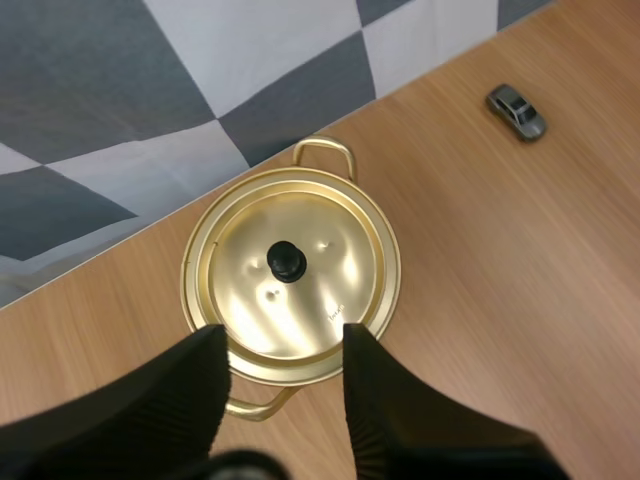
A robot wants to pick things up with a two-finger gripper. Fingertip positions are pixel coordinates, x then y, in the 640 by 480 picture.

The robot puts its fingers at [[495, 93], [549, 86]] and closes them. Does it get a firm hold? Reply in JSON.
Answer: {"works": false, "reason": "finger_hits_object"}

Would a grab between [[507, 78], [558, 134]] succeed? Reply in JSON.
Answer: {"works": false, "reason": "slips"}

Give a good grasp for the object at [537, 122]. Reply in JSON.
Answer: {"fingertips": [[488, 90], [542, 144]]}

